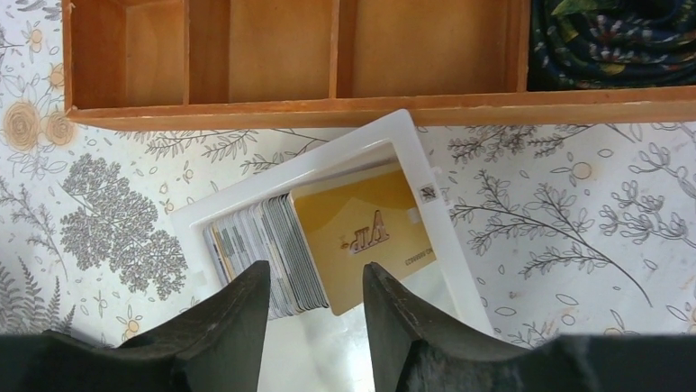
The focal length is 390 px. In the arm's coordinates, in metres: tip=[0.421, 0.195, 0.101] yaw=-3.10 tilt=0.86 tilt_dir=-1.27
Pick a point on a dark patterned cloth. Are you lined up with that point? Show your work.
Dark patterned cloth: at (610, 44)
Where the gripper would land if lowered vertically: (325, 263)
Error right in the image ≈ 0.111 m
Error up in the image ≈ 0.086 m
Image right, in the arm's axes = (cos(yaw), sin(yaw)) = (cos(-3.10), sin(-3.10)) = (-0.999, -0.042)
Image up, in the arm's axes = (-sin(yaw), cos(yaw)) = (0.042, -0.999)
Move = error right × image right + error up × image up = 0.111 × (-0.999, -0.042) + 0.086 × (0.042, -0.999) = (-0.107, -0.091) m
Goal = tip + move = (0.421, 0.195) + (-0.107, -0.091) = (0.314, 0.104) m
Length of the move = √((-0.107)² + (-0.091)²) = 0.140 m
Lined up (within 0.02 m)? 0.140 ≥ 0.02, so no
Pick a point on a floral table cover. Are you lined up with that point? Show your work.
Floral table cover: at (58, 193)
Where the gripper would land if lowered vertically: (325, 263)
Error right in the image ≈ -0.243 m
Error up in the image ≈ 0.034 m
Image right, in the arm's axes = (cos(yaw), sin(yaw)) = (cos(-3.10), sin(-3.10)) = (-0.999, -0.042)
Image up, in the arm's axes = (-sin(yaw), cos(yaw)) = (0.042, -0.999)
Move = error right × image right + error up × image up = -0.243 × (-0.999, -0.042) + 0.034 × (0.042, -0.999) = (0.244, -0.024) m
Goal = tip + move = (0.421, 0.195) + (0.244, -0.024) = (0.665, 0.171) m
Length of the move = √(0.244² + (-0.024)²) = 0.245 m
Lined up (within 0.02 m)? 0.245 ≥ 0.02, so no
